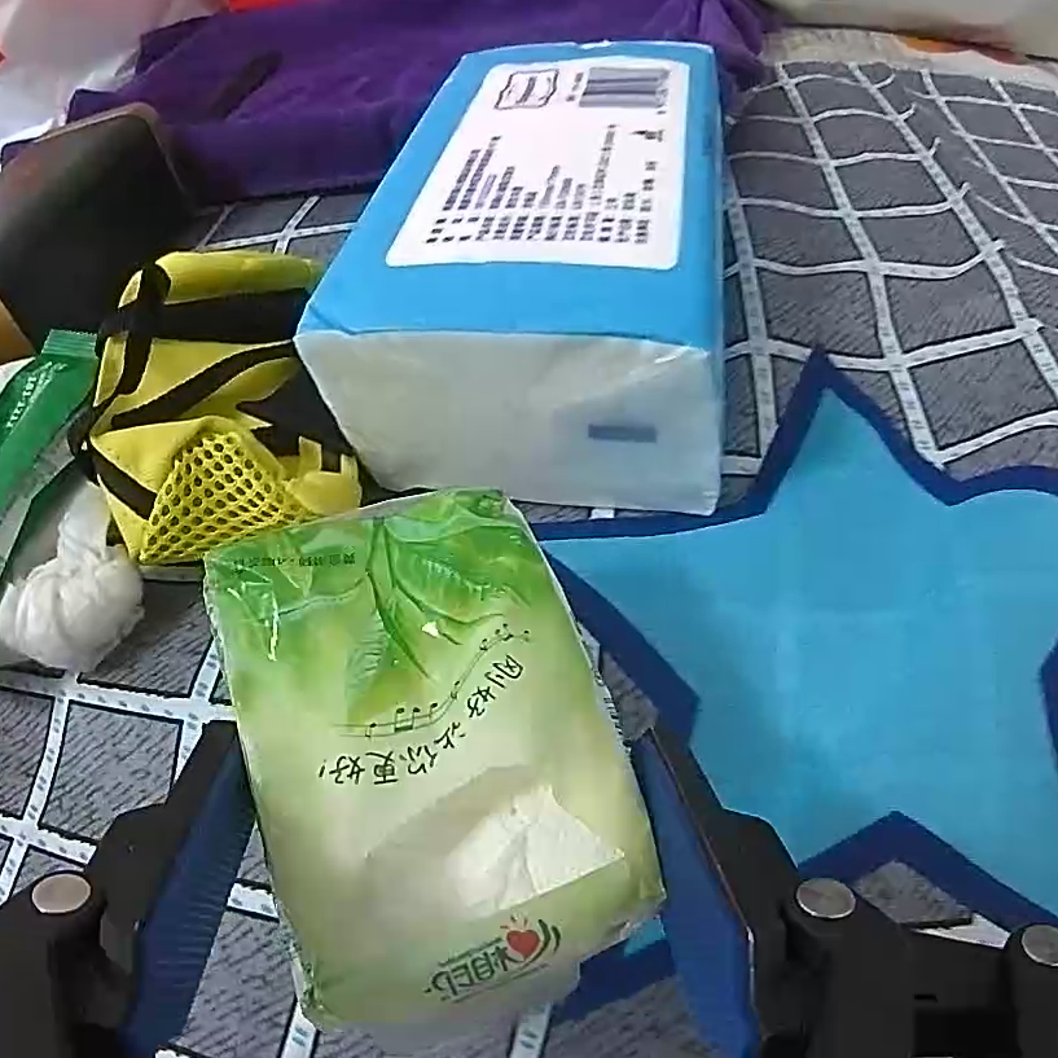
**Question:** Between the blue star and the image centre, which has the smaller pixel x-coordinate, the object or the centre?
**Answer:** the centre

**Question:** Sweeping sideways from the photo's centre, which direction gets you to the edge without ever passing the blue star, right or left?
**Answer:** left

